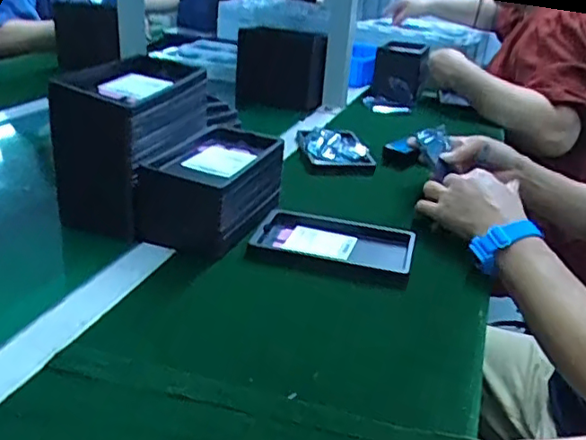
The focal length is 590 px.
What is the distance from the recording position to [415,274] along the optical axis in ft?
1.94

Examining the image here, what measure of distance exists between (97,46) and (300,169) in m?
0.60

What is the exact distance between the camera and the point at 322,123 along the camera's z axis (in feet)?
3.41

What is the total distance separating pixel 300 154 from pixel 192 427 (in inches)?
20.55

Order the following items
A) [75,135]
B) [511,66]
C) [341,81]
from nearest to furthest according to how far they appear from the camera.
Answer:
1. [75,135]
2. [511,66]
3. [341,81]

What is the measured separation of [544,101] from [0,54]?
1.18 metres

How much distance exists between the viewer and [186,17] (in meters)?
1.61

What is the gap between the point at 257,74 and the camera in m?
1.06

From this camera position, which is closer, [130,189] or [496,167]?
[130,189]

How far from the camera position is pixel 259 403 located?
0.40 metres

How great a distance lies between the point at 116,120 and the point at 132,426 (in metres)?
0.28

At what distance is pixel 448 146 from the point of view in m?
0.75

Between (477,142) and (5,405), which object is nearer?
(5,405)

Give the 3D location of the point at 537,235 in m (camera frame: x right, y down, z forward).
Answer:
(0.230, 0.015, 0.554)

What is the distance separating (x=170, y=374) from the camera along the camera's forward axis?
1.393ft

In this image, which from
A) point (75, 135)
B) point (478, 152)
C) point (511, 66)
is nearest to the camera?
point (75, 135)

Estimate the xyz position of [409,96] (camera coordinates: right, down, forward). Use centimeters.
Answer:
(20.7, -21.8, 104.8)

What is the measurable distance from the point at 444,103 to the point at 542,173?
0.40 metres

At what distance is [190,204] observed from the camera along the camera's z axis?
1.829 feet

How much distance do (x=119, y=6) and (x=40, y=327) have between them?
0.82 meters

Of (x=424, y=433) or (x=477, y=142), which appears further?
(x=477, y=142)

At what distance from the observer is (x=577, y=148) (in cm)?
108.0

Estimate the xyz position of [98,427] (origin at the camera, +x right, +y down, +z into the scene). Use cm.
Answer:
(-12.6, 13.4, 38.2)
